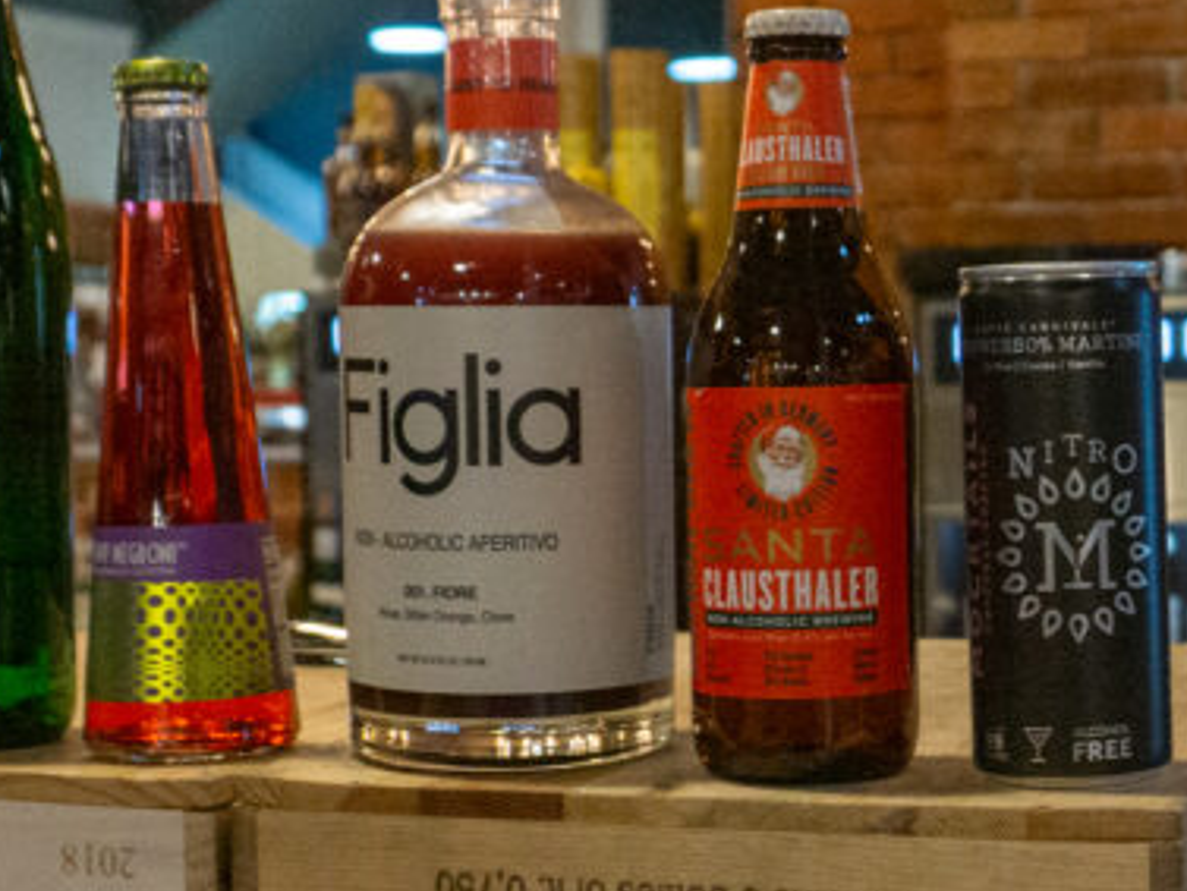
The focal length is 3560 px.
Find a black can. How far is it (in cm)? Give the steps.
Pixel: (1065, 517)
Edges: (1053, 266), (1072, 776)
Apparent size = √((1072 − 1053)² + (776 − 266)²) = 510 px
Real size ≈ 13.9 cm
Distance from the camera = focal length × real size ÷ apparent size = 3560 × 13.9 ÷ 510 = 97.0 cm
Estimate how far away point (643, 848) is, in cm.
97.2
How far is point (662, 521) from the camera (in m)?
1.02
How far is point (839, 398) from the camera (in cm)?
97.2
